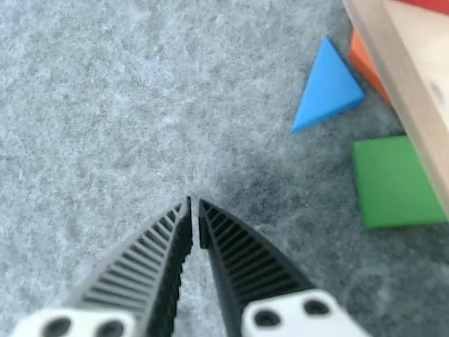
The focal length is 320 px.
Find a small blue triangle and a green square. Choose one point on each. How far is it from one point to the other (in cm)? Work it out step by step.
Small blue triangle: at (332, 91), depth ≈ 12.8 cm
Green square: at (396, 196), depth ≈ 11.0 cm
Offset in the image plane ≈ 4.3 cm
Depth offset = 12.8 - 11.0 = 1.8 cm
Total distance = √(offset in the image plane² + depth offset²) = √(4.3² + 1.8²) = 4.7 cm
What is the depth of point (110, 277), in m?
0.087
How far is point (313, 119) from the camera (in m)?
0.130
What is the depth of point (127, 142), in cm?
15.6
